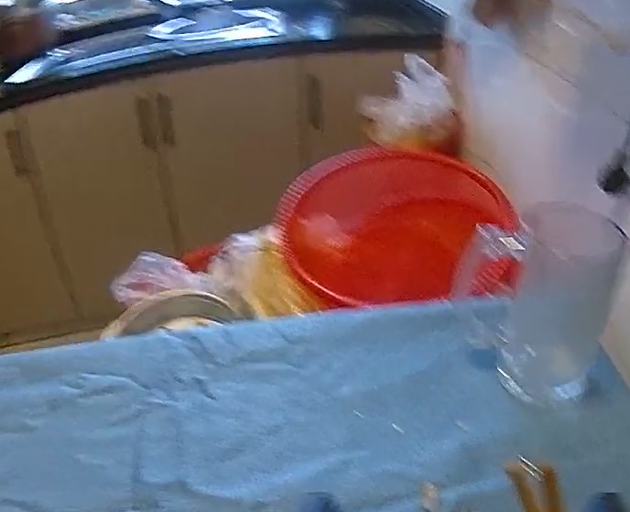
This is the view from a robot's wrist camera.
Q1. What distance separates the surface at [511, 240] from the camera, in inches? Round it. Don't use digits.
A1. sixteen inches

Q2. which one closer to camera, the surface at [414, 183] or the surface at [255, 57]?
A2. the surface at [414, 183]

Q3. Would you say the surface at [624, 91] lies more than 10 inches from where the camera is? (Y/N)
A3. Y

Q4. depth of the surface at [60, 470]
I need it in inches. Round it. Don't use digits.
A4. sixteen inches

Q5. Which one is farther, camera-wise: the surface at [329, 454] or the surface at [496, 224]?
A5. the surface at [496, 224]

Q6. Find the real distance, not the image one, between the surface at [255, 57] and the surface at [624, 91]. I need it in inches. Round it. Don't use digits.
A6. thirty-six inches

